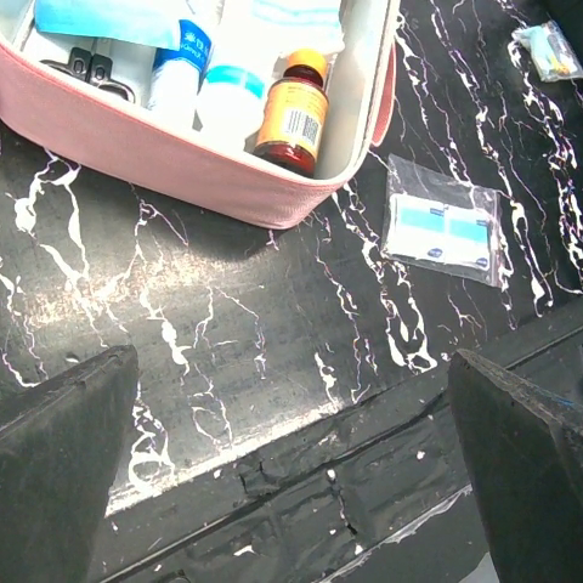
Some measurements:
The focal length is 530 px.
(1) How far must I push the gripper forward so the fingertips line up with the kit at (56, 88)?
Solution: Close to 16.6 centimeters.
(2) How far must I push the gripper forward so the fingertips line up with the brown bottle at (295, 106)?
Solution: Close to 24.1 centimeters.
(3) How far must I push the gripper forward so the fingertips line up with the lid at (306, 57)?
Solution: Close to 29.2 centimeters.
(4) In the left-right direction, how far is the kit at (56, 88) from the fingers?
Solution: Just about 12.0 centimeters to the left.
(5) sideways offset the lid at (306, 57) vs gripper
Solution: From here, 0.8 centimeters to the right.
